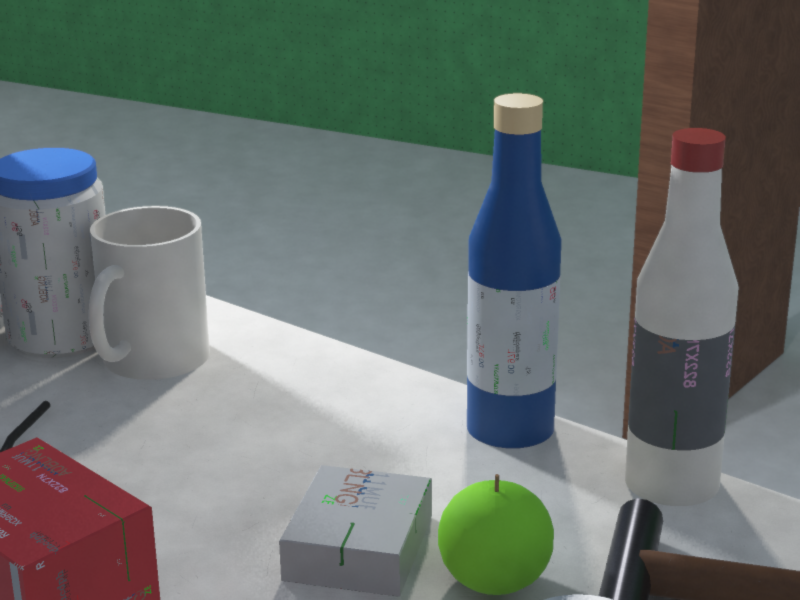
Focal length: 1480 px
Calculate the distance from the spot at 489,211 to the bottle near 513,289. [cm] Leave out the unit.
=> 5.2
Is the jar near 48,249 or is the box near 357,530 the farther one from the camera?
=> jar
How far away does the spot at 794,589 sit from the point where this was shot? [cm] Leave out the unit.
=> 80.6
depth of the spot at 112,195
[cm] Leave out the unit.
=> 410.8
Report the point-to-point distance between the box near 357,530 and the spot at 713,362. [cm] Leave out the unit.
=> 23.4
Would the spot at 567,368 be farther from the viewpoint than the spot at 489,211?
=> Yes.
